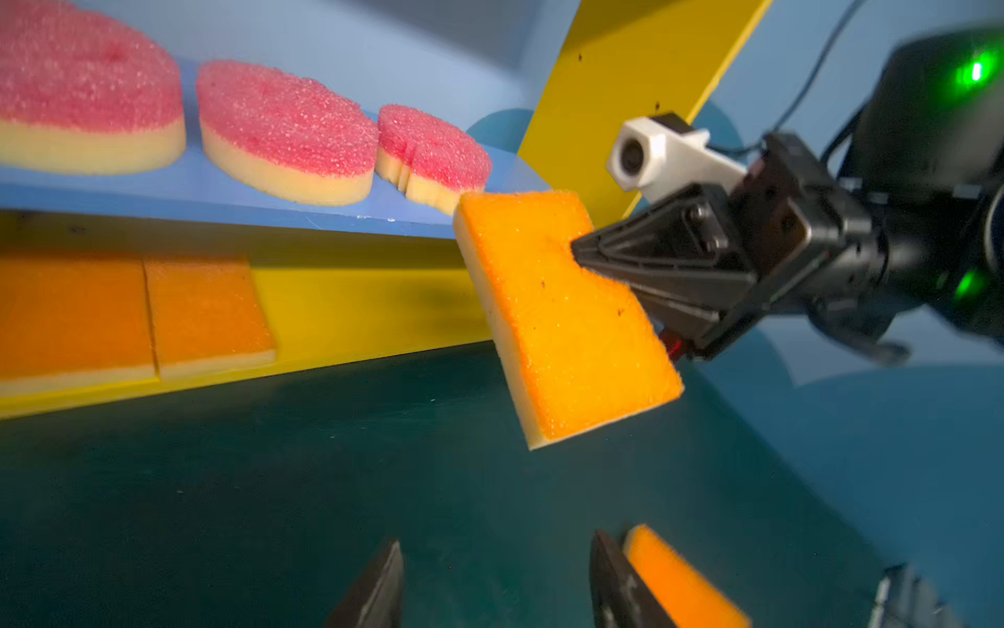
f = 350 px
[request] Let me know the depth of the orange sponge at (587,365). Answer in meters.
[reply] 0.146 m.
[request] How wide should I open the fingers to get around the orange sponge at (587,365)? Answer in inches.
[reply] 2.5 in.
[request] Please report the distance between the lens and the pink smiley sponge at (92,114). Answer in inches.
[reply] 5.8 in.
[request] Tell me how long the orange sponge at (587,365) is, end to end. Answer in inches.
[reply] 4.4 in.
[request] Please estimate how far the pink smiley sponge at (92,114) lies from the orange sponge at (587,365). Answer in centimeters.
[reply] 23.0 cm.
